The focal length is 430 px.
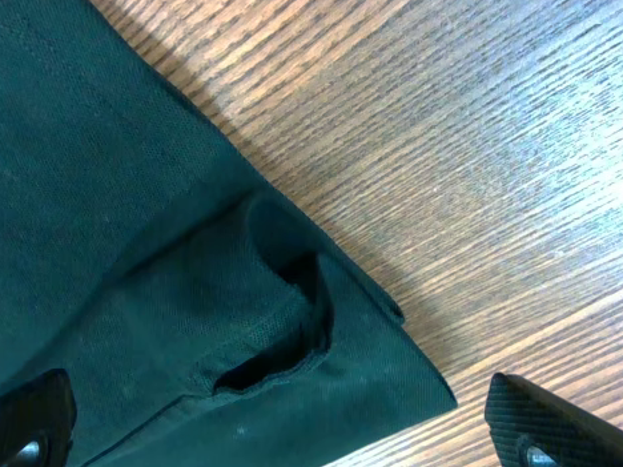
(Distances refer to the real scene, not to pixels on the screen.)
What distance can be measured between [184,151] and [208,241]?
0.03 metres

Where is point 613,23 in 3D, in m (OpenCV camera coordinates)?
(0.080, -0.056, 0.118)

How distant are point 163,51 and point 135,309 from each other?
0.279 feet

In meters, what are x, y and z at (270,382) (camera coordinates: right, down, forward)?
(-0.015, 0.053, 0.154)

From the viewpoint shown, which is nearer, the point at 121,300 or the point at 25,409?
the point at 25,409

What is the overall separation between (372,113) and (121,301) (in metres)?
0.10

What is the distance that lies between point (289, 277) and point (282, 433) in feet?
0.24

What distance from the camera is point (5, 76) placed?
0.12m

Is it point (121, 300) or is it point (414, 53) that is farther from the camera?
point (121, 300)

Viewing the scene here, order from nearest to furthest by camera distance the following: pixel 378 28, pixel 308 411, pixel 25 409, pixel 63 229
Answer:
1. pixel 25 409
2. pixel 378 28
3. pixel 63 229
4. pixel 308 411

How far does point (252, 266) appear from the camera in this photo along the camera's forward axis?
135mm

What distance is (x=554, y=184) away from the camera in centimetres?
13.7

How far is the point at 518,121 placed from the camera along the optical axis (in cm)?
12.8

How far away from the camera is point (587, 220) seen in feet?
0.47

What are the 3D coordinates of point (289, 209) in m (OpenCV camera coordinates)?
(-0.007, -0.007, 0.133)

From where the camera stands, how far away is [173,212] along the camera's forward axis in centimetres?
13.4

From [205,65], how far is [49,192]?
63 millimetres

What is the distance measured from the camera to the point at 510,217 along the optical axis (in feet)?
0.46

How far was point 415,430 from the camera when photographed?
180 mm

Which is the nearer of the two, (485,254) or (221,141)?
(221,141)

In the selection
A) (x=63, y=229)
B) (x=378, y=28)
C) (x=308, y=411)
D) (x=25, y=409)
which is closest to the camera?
(x=25, y=409)

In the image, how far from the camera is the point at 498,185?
5.36 inches

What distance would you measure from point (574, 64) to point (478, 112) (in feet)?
0.09
